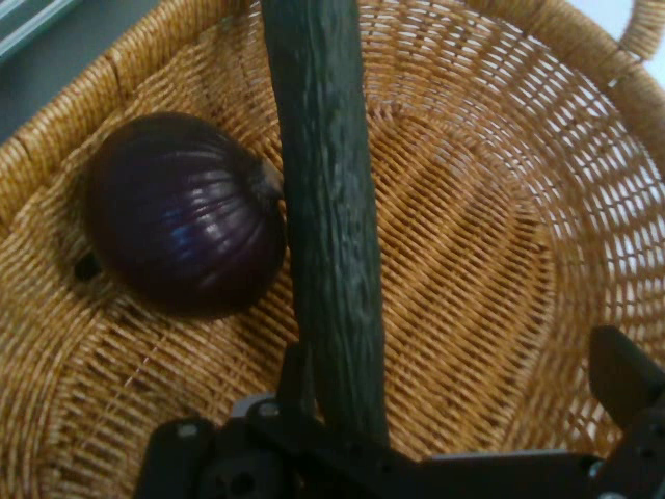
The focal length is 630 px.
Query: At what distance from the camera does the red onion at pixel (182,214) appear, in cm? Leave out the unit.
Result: 21.9
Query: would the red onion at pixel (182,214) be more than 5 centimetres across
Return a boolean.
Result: True
